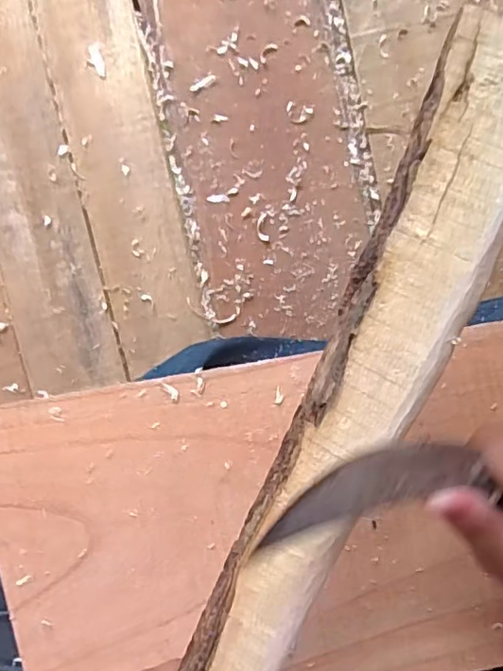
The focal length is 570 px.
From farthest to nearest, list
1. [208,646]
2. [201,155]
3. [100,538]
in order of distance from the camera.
[201,155], [100,538], [208,646]

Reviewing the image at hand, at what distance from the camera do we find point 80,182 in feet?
1.906

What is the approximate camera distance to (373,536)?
12.14 inches

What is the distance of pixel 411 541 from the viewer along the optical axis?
30.8cm

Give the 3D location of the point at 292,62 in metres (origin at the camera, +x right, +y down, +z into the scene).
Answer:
(0.042, -0.237, 0.567)

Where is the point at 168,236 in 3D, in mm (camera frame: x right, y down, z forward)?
(-72, -83, 563)

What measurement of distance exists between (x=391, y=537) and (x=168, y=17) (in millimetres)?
500

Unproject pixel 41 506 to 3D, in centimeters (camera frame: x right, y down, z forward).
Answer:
(-11.5, 9.7, 32.0)

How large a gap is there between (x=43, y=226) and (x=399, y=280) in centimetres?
45.6

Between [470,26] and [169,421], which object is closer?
[470,26]

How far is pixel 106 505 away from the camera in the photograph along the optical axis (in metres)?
0.318

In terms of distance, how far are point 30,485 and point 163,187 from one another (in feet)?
1.071

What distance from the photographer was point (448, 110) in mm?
197

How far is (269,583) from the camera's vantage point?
210 mm

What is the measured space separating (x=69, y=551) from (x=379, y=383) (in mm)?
216

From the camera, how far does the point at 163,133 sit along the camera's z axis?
57.7 cm

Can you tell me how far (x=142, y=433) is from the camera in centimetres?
32.0

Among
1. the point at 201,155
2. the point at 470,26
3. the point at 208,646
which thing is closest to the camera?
the point at 470,26

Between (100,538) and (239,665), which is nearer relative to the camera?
(239,665)

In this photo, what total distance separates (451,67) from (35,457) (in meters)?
0.270

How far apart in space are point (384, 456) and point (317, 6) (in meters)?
0.497

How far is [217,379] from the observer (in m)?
0.320

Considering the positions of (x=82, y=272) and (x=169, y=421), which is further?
(x=82, y=272)
